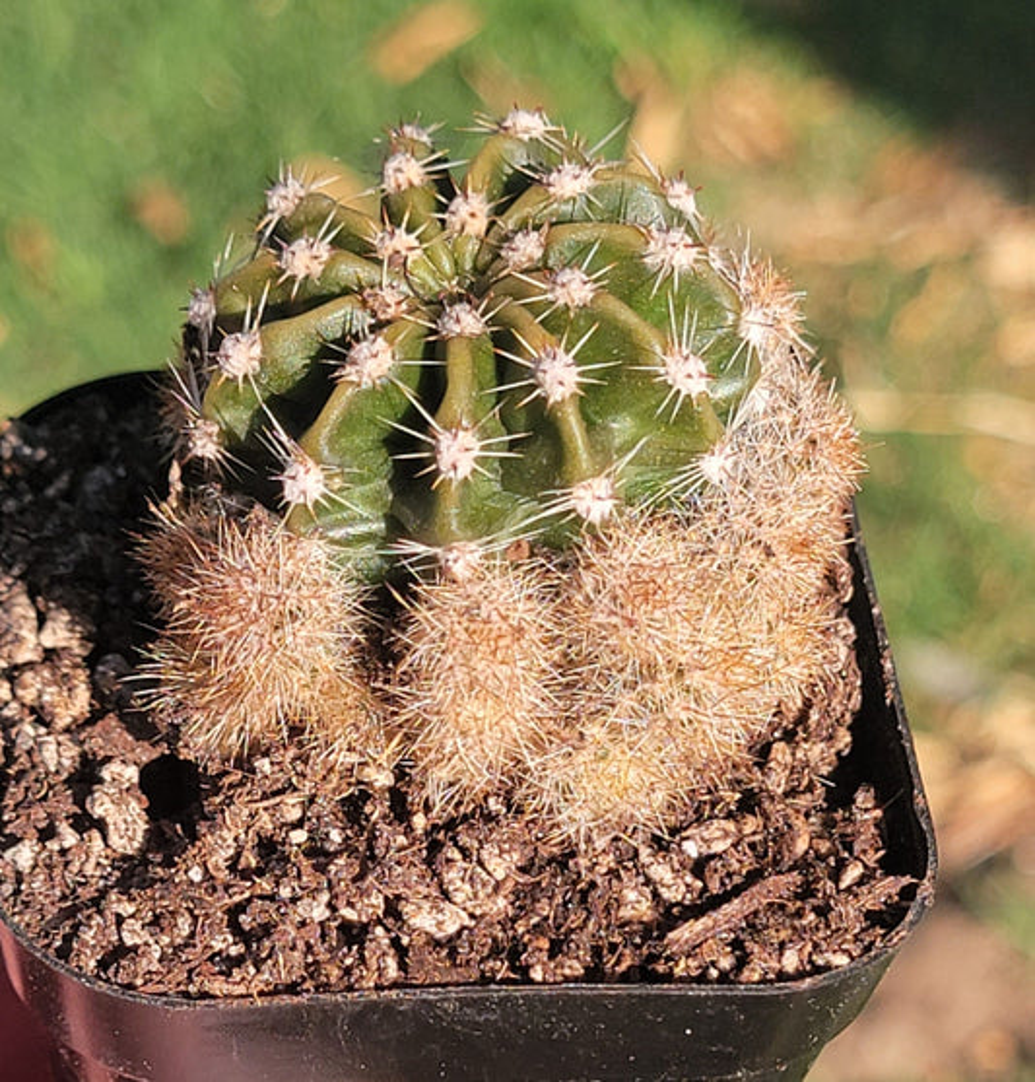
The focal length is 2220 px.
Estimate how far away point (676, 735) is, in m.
0.173
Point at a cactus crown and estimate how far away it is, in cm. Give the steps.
Location: (517, 488)
Endpoints: (185, 342), (849, 663)
Apparent span = sqrt((849 - 185)**2 + (663 - 342)**2) = 738 px
Actual span ~ 5.6 cm
Distance from the camera = focal length * actual span / apparent span = 2220 * 5.6 / 738 = 16.8 cm
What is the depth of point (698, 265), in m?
0.168
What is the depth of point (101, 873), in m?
0.178
